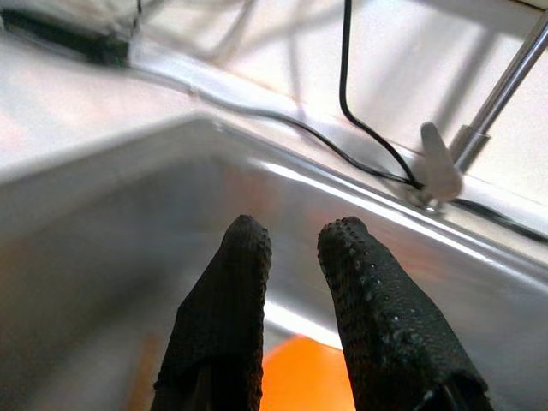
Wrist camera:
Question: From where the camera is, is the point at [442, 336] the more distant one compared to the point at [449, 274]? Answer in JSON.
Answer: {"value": false}

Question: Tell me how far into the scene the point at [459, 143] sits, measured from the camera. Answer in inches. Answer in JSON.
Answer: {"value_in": 12.9}

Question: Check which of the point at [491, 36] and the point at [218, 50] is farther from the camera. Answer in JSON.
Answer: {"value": "point at [218, 50]"}

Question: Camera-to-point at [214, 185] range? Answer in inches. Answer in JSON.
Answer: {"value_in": 12.5}

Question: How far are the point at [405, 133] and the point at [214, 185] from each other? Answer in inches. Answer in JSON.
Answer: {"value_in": 9.3}

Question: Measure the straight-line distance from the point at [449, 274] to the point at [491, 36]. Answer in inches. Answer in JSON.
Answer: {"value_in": 9.6}

